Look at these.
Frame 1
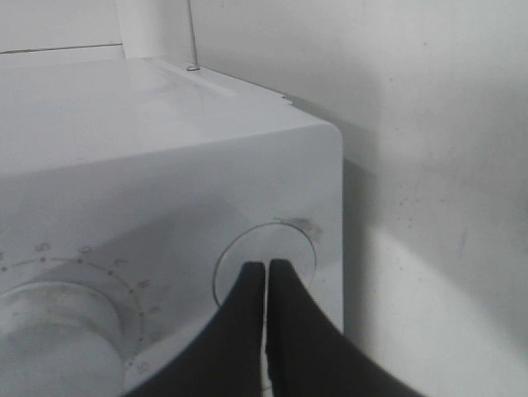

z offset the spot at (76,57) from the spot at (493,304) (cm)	70.3
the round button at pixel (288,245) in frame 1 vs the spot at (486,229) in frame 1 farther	round button at pixel (288,245) in frame 1
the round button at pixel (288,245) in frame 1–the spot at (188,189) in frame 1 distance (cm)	4.0
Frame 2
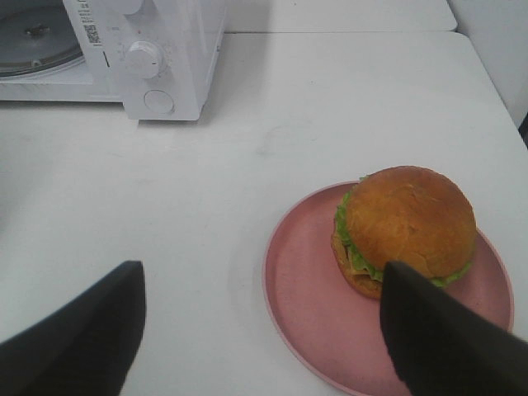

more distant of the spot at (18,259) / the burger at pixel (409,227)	spot at (18,259)
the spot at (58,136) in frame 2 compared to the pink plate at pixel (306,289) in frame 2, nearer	pink plate at pixel (306,289) in frame 2
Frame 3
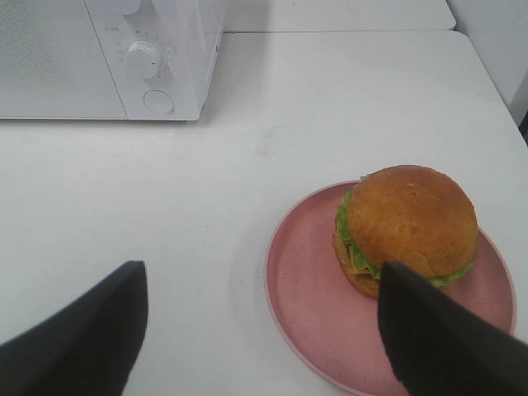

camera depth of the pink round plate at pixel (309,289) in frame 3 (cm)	37.2
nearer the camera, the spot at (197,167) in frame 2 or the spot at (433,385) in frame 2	spot at (433,385) in frame 2
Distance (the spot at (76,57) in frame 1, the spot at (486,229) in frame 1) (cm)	87.3
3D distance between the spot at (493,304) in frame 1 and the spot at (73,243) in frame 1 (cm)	11.1
